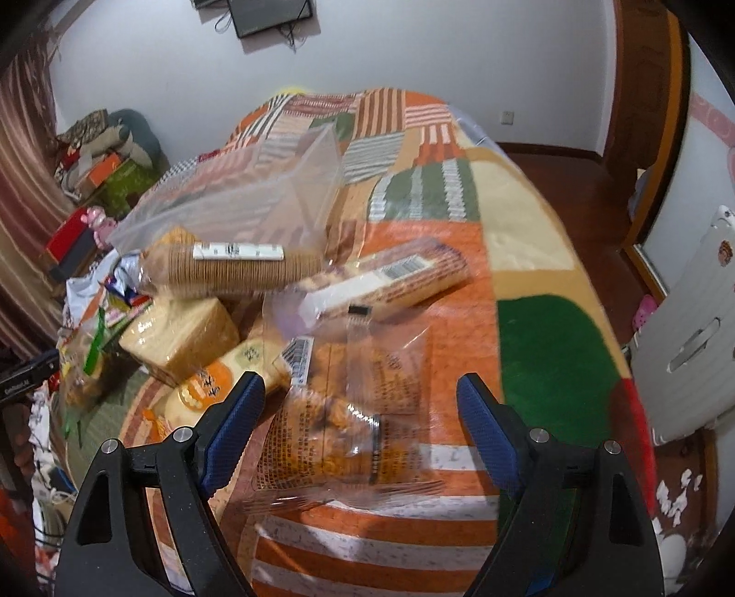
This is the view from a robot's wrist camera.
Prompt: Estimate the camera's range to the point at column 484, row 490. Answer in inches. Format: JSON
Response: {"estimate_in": 3.8}

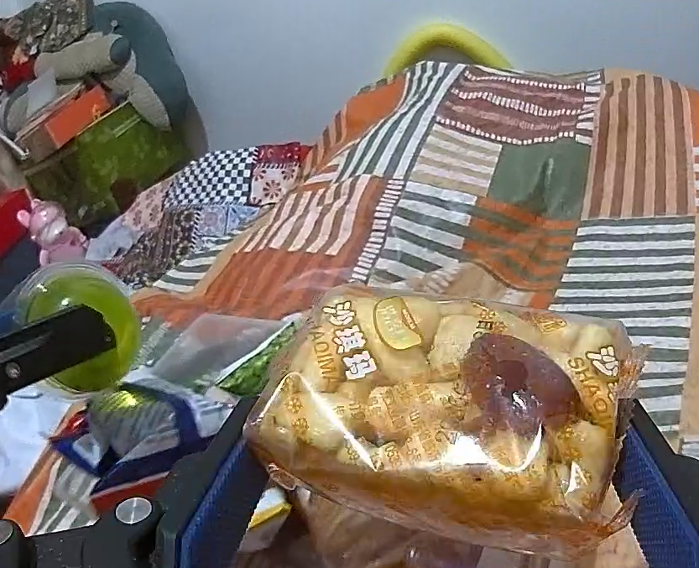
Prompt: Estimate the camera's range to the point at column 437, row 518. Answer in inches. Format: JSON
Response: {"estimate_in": 3.6}

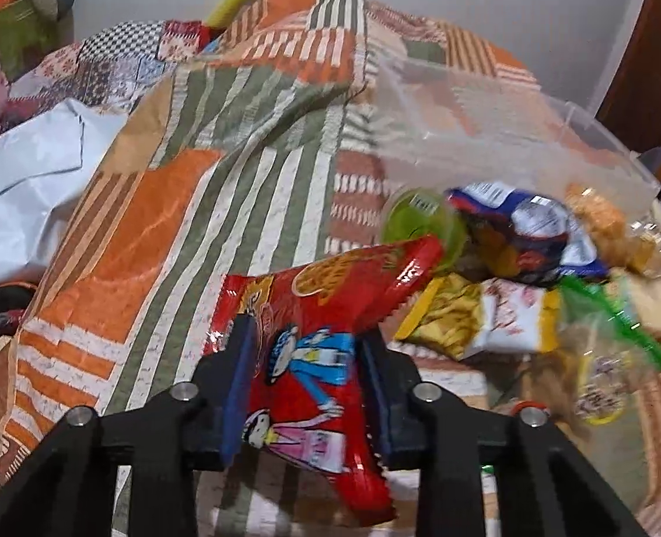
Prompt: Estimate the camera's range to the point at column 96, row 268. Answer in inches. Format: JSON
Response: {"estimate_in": 8.1}

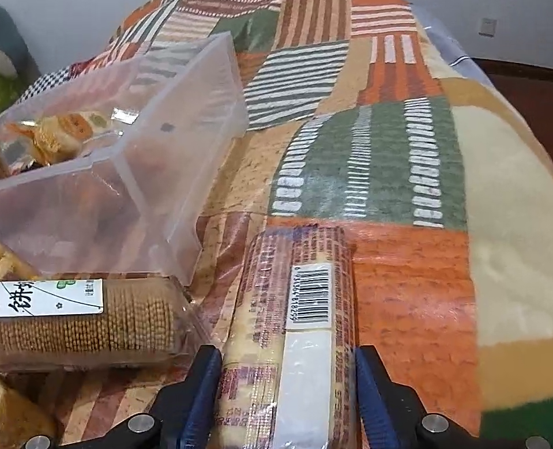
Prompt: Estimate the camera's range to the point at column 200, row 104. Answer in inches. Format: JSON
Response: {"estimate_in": 7.3}

